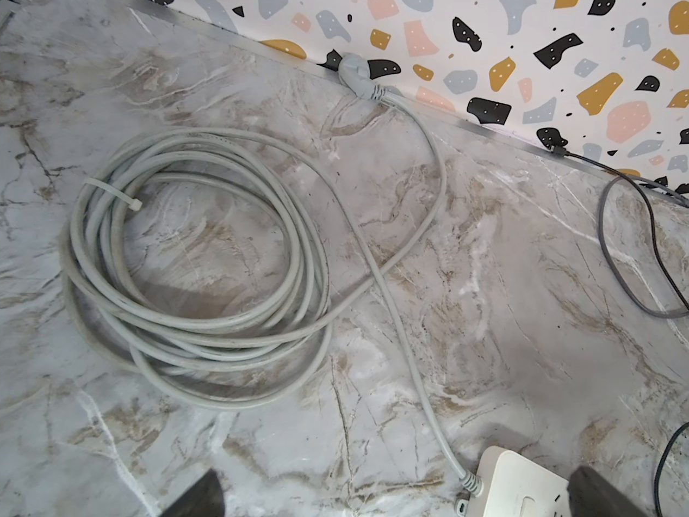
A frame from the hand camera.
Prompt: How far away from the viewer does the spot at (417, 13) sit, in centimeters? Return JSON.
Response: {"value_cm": 36.9}

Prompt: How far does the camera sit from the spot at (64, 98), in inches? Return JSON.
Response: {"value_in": 14.6}

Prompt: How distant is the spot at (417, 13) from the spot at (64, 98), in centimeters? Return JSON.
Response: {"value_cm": 33.1}

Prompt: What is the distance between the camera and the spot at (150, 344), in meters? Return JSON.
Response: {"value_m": 0.285}

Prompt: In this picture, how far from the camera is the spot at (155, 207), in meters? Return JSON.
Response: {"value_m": 0.345}

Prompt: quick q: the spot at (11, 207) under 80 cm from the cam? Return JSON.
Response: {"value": true}

